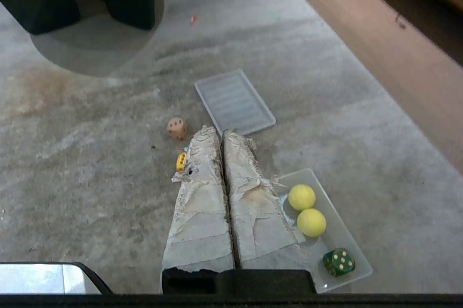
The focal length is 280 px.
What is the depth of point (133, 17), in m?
1.164
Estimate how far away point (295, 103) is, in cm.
92.7
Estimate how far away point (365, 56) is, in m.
1.040
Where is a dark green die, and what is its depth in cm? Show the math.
Location: (339, 261)
Edge pixels: (325, 268), (351, 256)
Apparent size = √((351 - 325)² + (268 - 256)²) = 29 px
Actual size ≈ 6.2 cm
Depth = focal length · actual size / apparent size = 280 · 6.2 / 29 = 59.9 cm
